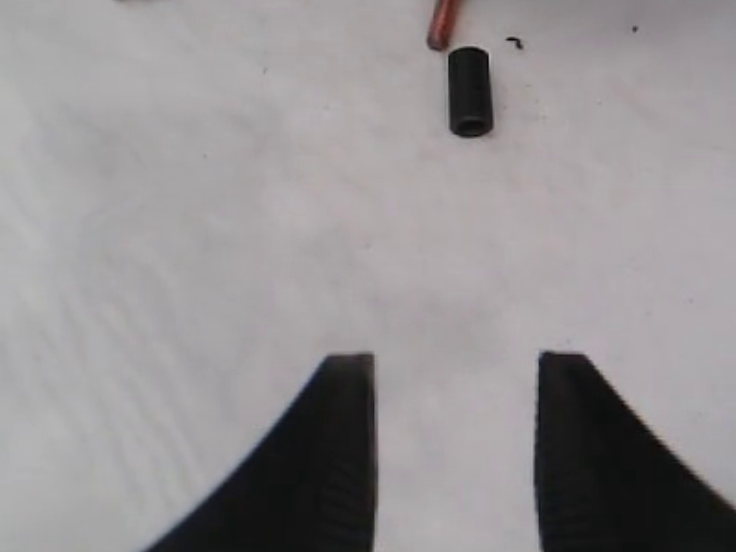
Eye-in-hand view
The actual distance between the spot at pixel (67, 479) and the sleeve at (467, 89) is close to 19.5 cm.
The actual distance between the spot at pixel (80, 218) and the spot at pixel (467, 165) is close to 14.5 cm.
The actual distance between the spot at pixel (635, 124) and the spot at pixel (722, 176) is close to 4.2 cm.
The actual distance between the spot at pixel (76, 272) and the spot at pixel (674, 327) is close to 21.9 cm.
